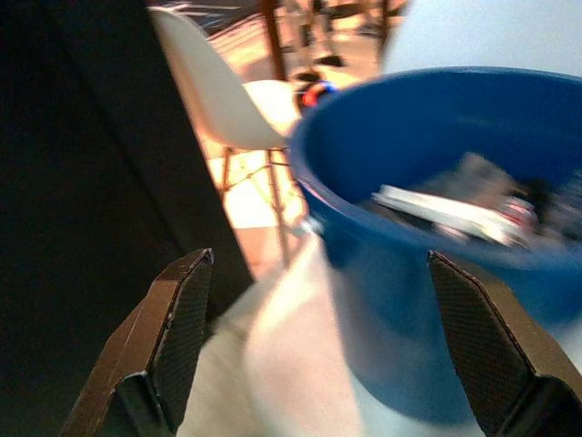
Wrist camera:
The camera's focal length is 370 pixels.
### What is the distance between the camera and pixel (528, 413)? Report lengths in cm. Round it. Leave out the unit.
7

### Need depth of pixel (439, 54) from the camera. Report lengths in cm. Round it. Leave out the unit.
45

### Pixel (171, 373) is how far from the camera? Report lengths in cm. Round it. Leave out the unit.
8

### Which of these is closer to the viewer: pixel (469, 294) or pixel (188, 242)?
pixel (469, 294)

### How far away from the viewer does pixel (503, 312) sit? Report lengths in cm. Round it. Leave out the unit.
8

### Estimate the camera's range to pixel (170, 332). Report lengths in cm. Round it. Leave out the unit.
8

